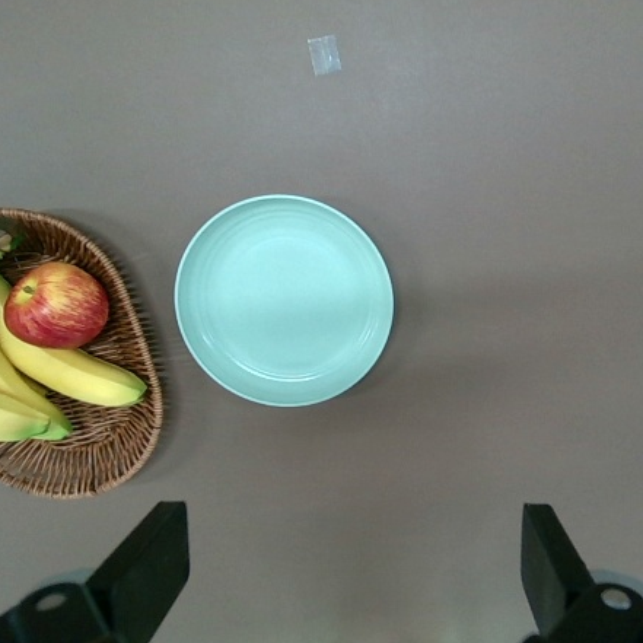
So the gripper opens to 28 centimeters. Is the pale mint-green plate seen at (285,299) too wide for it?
No.
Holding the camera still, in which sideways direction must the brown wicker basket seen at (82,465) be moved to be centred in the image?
Right.
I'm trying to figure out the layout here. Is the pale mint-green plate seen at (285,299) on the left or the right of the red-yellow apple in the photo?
Right.
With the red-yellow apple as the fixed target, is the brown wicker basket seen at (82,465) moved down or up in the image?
Up.
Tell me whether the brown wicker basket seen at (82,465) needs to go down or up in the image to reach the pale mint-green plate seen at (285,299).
Up.
